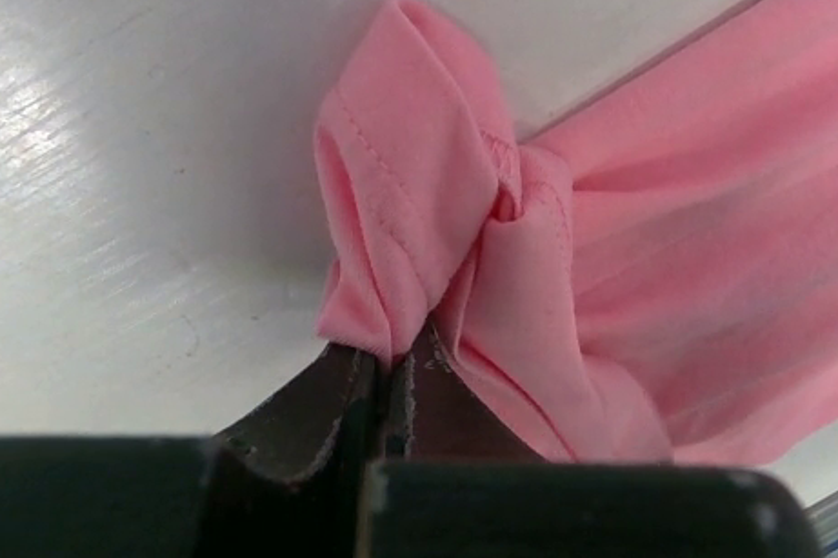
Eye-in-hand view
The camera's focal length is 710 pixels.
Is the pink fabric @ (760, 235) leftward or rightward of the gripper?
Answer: right
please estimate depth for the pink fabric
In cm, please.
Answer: 17.6
